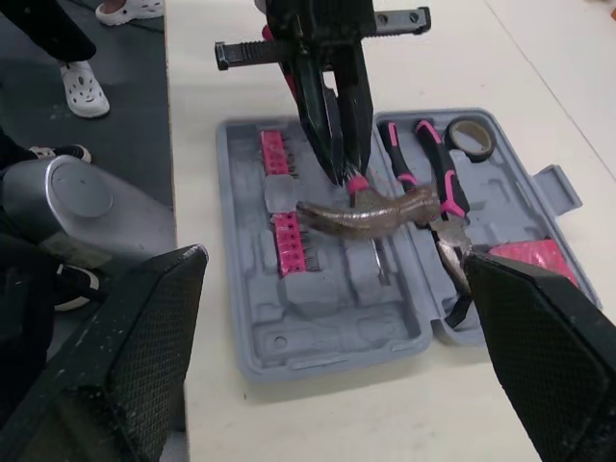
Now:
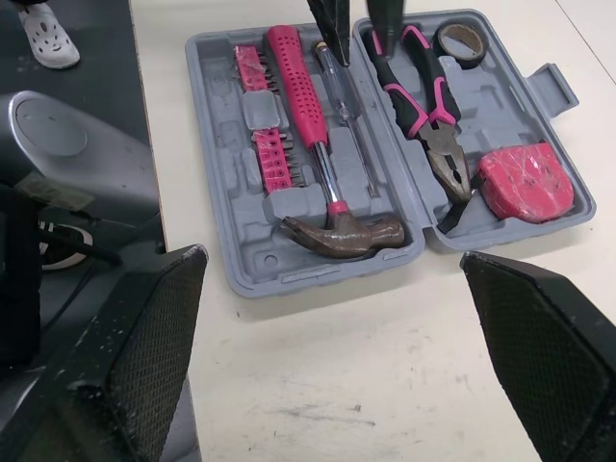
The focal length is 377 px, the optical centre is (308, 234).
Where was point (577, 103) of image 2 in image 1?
[580, 204]
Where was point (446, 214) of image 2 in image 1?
[454, 304]
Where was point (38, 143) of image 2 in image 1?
[68, 205]
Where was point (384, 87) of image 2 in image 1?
[398, 177]
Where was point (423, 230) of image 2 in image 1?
[432, 322]
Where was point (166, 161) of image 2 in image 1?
[188, 235]
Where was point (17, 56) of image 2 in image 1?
[52, 104]
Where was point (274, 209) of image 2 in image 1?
[288, 291]
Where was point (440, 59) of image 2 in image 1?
[451, 153]
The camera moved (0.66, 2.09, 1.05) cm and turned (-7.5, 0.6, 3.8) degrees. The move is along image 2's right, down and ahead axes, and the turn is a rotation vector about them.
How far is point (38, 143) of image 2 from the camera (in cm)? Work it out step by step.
In image 1: (68, 205)
Lens distortion: small
Corrected for the turn = (68, 205) rotated by (7.5, -0.6, -3.8) degrees = (55, 171)
Shift in y = 171 - 143 = 28 px
Pixels from centre = 171 - 234 = -63 px
Depth = (focal length · move down - pixels from centre · move ahead) / shift = (377 · 2.09 - (-63) · 1.05) / 28 = (787.93 - (-66.15)) / 28 = 854.08 / 28 = 30.5 cm
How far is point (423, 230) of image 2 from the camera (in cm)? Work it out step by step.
In image 1: (432, 322)
Lens distortion: small
Corrected for the turn = (432, 322) rotated by (7.5, -0.6, -3.8) degrees = (429, 263)
Shift in y = 263 - 230 = 33 px
Pixels from centre = 263 - 234 = 29 px
Depth = (focal length · move down - pixels from centre · move ahead) / shift = (377 · 2.09 - 29 · 1.05) / 33 = (787.93 - 30.45) / 33 = 757.48 / 33 = 23.0 cm
